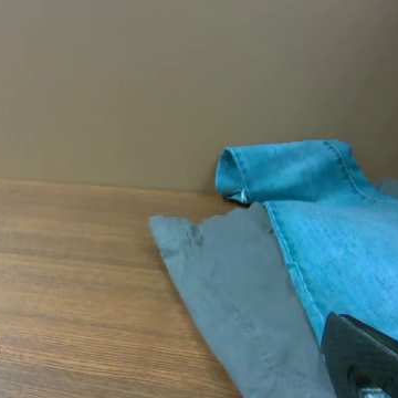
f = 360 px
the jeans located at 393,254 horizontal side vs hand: right
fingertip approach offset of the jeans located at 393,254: 25 cm
